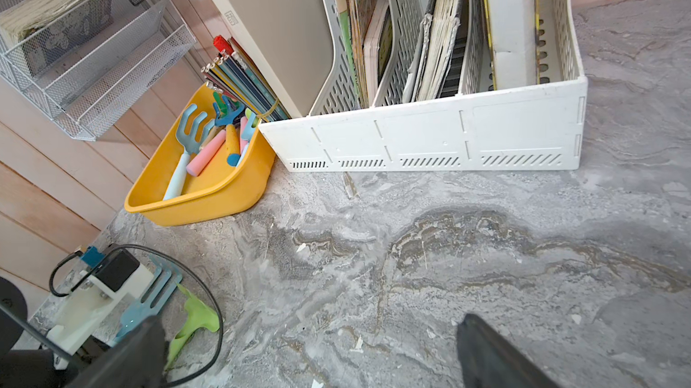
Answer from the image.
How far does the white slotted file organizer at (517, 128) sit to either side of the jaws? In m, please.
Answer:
right: 0.175
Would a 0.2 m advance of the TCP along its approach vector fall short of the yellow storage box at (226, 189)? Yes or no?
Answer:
Yes
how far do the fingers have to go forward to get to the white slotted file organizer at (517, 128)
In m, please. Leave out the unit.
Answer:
0.186
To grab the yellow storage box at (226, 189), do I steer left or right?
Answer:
left
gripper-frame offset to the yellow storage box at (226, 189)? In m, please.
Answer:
left: 0.118 / down: 0.124 / forward: 0.281
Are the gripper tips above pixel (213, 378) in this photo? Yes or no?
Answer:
Yes
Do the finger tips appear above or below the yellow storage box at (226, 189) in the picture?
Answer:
Below
